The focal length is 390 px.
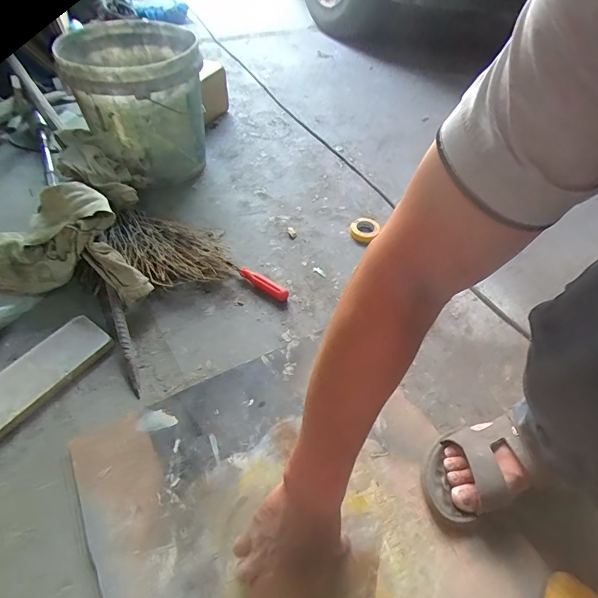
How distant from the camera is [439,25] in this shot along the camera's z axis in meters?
1.411

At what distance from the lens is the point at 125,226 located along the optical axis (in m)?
0.713

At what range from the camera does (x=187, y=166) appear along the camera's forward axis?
86.3 cm

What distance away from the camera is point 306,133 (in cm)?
106.2

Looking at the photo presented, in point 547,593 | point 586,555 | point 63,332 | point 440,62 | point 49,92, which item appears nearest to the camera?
point 547,593

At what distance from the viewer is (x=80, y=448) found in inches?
20.23

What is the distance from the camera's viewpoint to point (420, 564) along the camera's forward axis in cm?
43.9

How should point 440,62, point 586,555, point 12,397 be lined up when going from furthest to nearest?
point 440,62 > point 12,397 > point 586,555

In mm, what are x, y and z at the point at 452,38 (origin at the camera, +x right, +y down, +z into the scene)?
(565, -959, 1431)

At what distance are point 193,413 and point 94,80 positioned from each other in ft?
1.925

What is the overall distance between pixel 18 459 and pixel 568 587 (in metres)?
0.672

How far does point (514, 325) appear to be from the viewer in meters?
0.666

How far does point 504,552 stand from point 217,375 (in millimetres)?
426

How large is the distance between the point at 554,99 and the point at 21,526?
64.0 cm

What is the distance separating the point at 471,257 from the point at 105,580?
0.496 m

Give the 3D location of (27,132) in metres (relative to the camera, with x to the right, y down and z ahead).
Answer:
(-0.663, -0.408, 0.949)

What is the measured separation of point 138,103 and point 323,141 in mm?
497

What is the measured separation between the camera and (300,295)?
2.289ft

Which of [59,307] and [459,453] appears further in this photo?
[59,307]

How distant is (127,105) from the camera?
71.5 centimetres

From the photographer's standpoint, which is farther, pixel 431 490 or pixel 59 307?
pixel 59 307

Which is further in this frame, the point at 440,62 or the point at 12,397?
the point at 440,62

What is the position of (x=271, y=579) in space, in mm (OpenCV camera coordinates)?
(-26, 271, 375)
